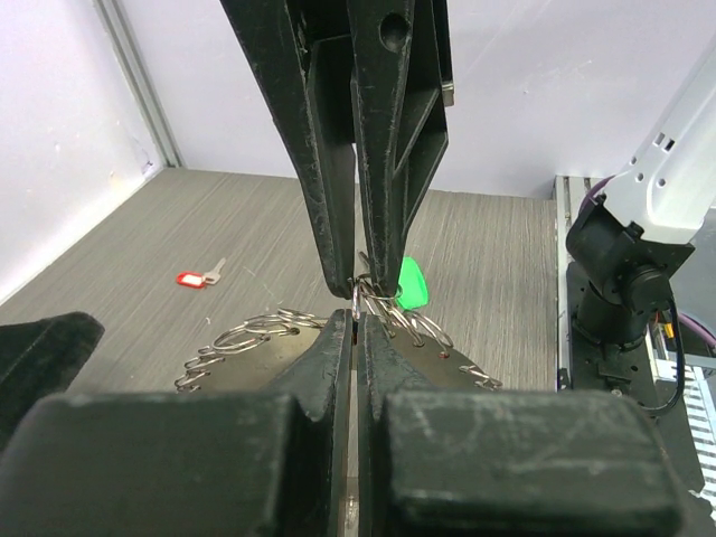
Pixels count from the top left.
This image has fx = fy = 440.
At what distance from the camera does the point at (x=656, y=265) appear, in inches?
around 13.8in
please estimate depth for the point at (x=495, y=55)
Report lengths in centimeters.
around 60.3cm
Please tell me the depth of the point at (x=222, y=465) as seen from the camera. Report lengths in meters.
around 0.031m
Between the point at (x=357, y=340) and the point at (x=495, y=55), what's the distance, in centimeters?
around 60.9cm
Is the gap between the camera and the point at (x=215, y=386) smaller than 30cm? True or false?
true
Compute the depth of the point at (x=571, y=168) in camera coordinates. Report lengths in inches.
around 26.8in
